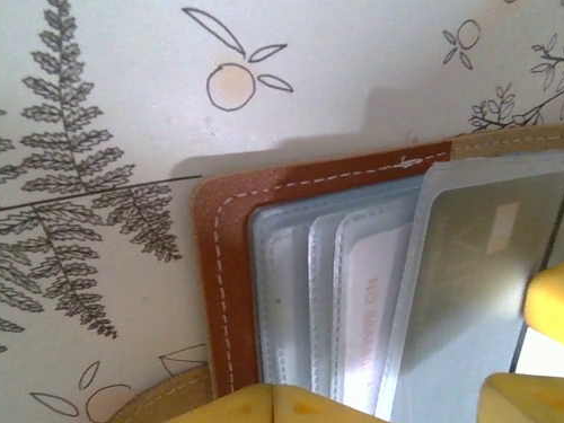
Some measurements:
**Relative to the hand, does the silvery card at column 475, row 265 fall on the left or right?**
Looks like right.

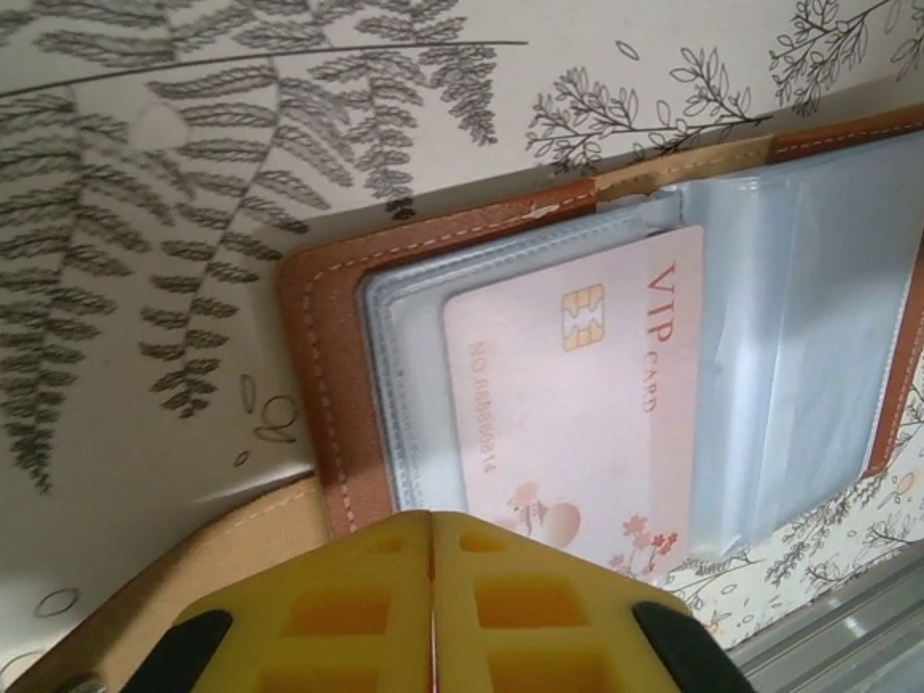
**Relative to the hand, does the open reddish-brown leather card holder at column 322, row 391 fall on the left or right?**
Looks like left.

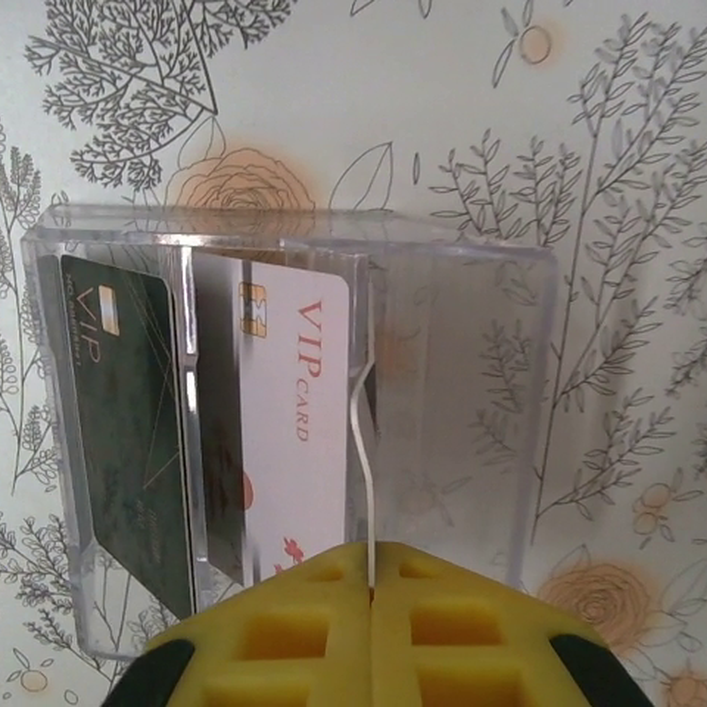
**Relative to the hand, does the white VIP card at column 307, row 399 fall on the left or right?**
Looks like left.

